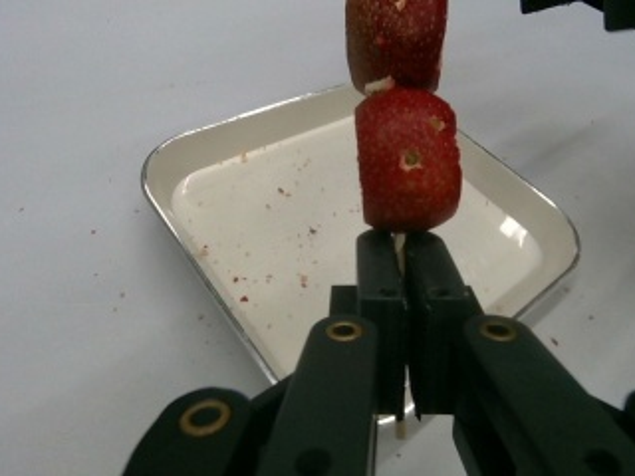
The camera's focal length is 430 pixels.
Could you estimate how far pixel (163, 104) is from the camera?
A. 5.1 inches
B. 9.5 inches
B. 9.5 inches
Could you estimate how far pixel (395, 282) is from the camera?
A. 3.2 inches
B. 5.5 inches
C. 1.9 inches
A. 3.2 inches
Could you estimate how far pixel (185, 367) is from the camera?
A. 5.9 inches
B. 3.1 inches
A. 5.9 inches
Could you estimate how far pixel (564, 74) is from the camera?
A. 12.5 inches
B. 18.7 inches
A. 12.5 inches
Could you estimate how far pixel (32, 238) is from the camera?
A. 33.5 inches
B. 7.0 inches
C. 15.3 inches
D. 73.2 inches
B. 7.0 inches
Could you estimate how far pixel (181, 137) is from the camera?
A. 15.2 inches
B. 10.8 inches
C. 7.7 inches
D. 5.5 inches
C. 7.7 inches
